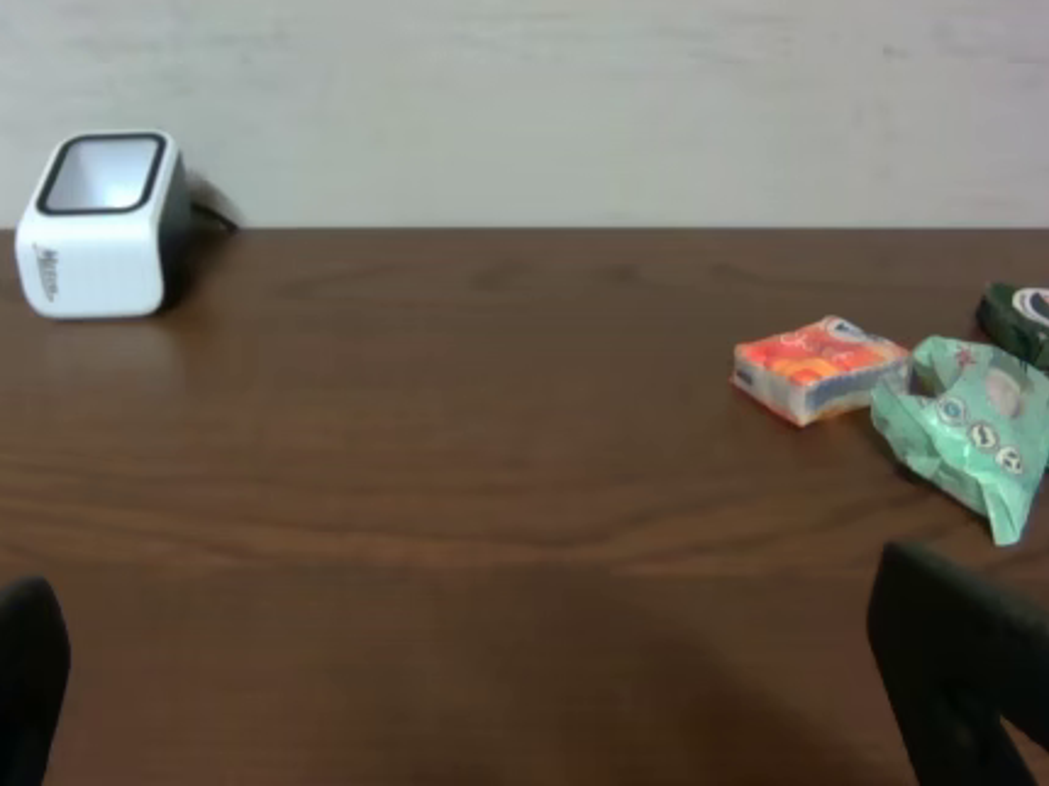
* **the snack bag at pixel (808, 369) max extent (cm):** 7.8
* **farther one between the snack bag at pixel (808, 369) and the packet at pixel (972, 433):** snack bag
* **the packet at pixel (972, 433) grasp width (cm):** 7.9
